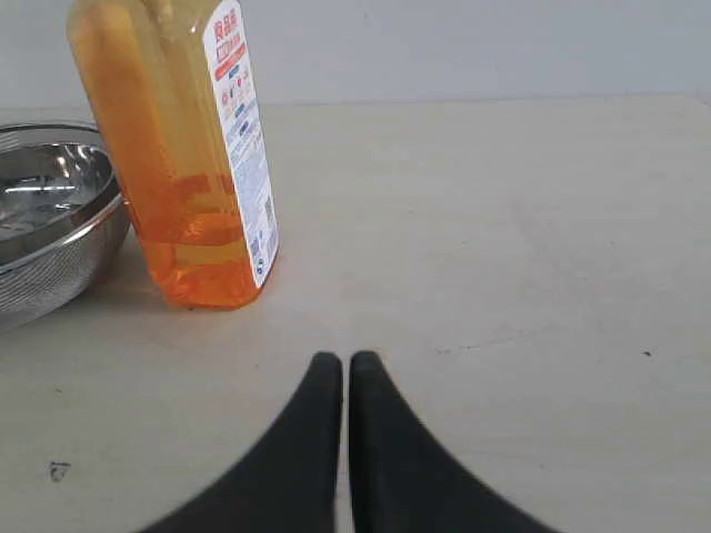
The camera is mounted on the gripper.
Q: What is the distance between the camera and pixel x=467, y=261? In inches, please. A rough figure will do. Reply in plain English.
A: The distance between the lens and pixel x=467, y=261 is 15 in.
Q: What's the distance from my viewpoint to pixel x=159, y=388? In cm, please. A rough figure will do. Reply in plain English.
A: From the viewpoint of this photo, pixel x=159, y=388 is 31 cm away.
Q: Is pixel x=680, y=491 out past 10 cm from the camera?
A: yes
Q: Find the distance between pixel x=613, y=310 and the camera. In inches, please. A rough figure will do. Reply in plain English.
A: Relative to the camera, pixel x=613, y=310 sits at a depth of 14 in.
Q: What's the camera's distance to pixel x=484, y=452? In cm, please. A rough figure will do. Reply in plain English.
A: Relative to the camera, pixel x=484, y=452 sits at a depth of 27 cm.
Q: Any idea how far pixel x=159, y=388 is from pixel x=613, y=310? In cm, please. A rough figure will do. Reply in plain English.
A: A straight line from pixel x=159, y=388 to pixel x=613, y=310 would be 28 cm long.
